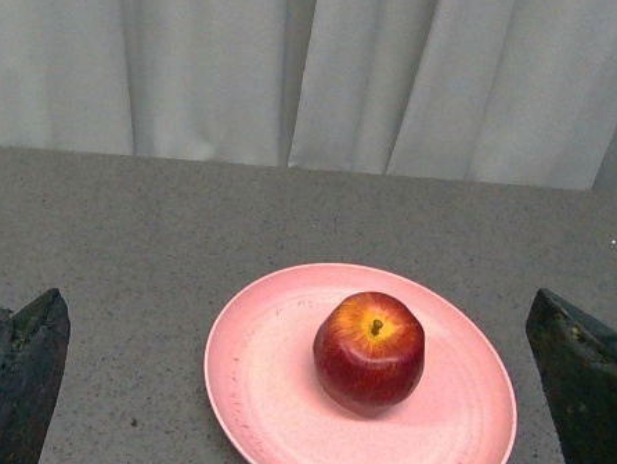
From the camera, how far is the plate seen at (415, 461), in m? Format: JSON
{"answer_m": 0.376}
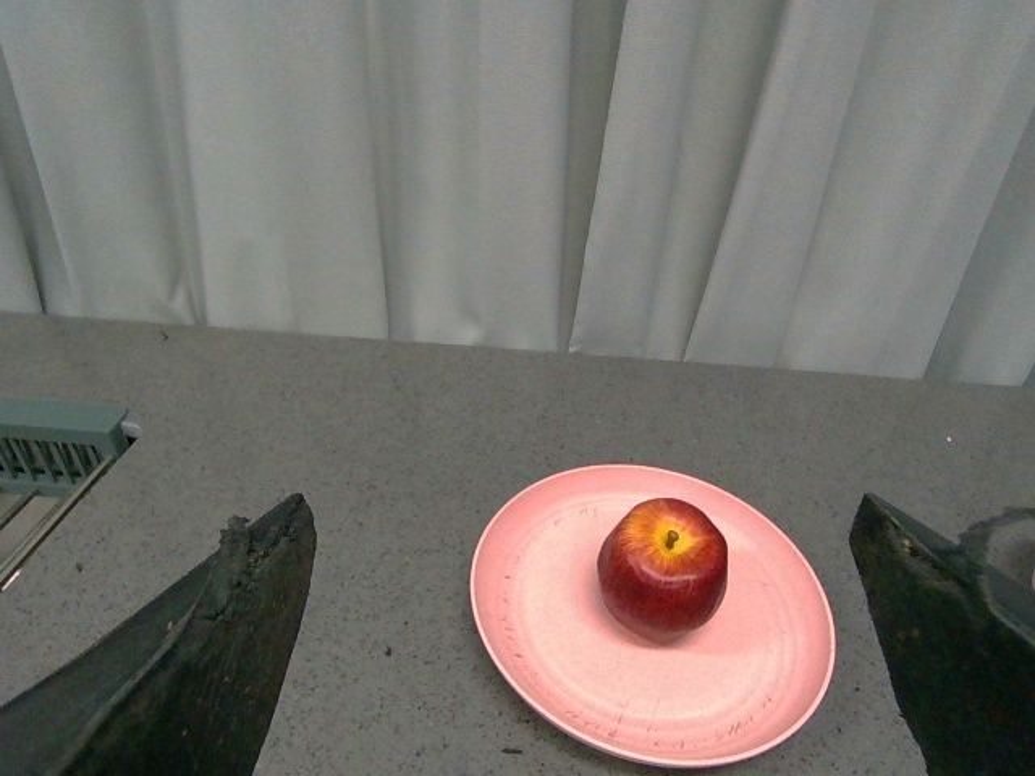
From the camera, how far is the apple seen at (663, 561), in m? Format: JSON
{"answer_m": 0.370}
